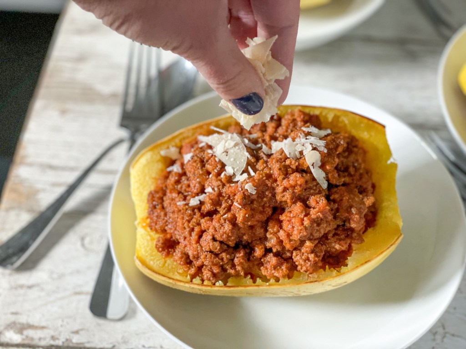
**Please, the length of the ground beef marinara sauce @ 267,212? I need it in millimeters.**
My estimate is 145 mm.

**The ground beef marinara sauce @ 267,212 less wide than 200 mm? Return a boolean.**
True

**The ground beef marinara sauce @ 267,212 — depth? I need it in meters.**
0.396 m or so.

